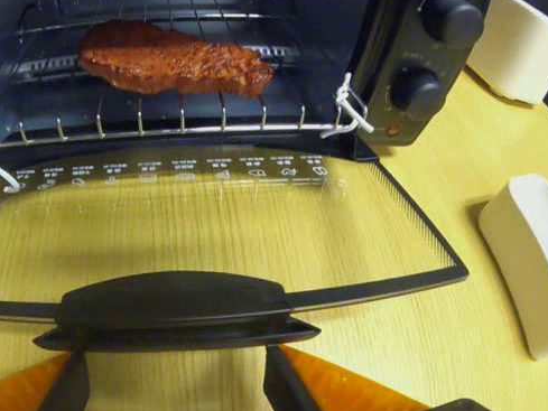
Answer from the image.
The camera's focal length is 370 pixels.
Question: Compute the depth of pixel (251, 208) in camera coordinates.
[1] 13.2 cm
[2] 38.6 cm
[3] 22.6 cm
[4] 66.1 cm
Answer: [3]

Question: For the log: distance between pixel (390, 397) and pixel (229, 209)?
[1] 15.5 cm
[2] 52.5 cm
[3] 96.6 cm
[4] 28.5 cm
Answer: [1]

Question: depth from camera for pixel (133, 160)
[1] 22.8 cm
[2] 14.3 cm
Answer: [1]

